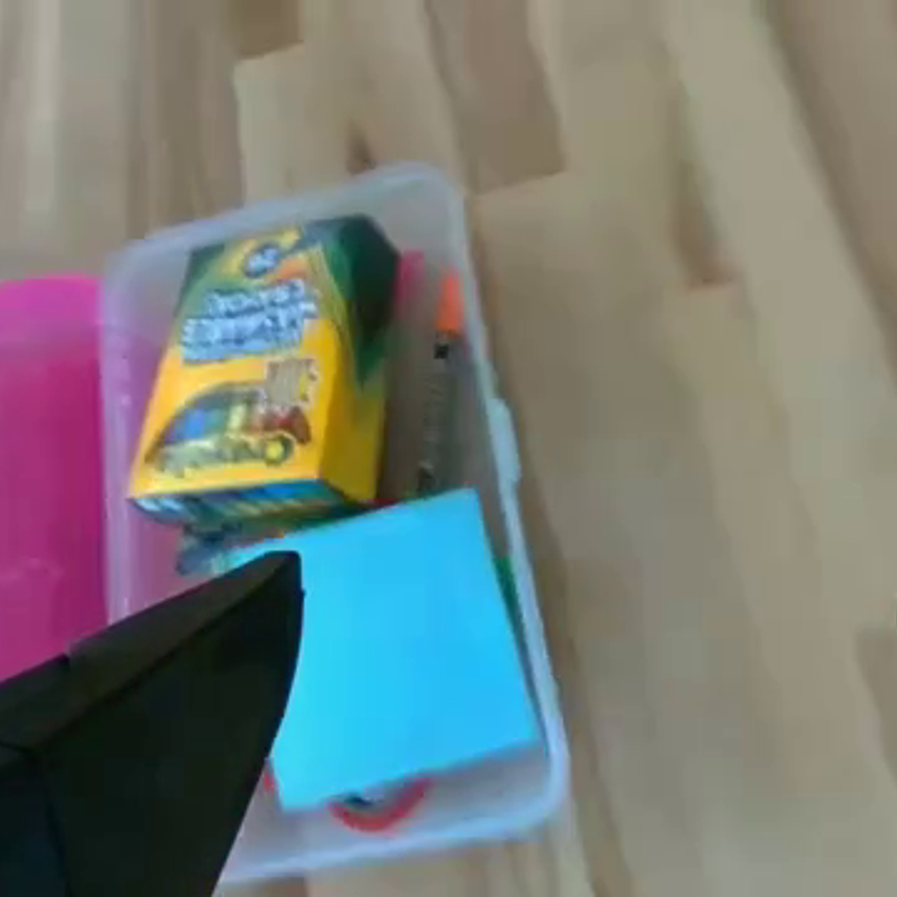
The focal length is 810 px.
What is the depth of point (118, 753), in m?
0.07
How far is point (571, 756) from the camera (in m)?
0.24
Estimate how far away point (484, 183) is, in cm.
31.1
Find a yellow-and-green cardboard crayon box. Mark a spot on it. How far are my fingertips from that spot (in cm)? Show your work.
Where the fingertips would meet: pixel (623, 596), depth ≈ 11.0 cm
Yellow-and-green cardboard crayon box: pixel (270, 399), depth ≈ 24.4 cm
Ahead = object depth − fingertip depth = 24.4 − 11.0 = 13.4 cm
Right of the fingertips ≈ -9.4 cm
Down from the fingertips ≈ -3.6 cm
Distance = √(ahead² + right² + down²) = √(13.4² + (-9.4)² + (-3.6)²) = 16.8 cm
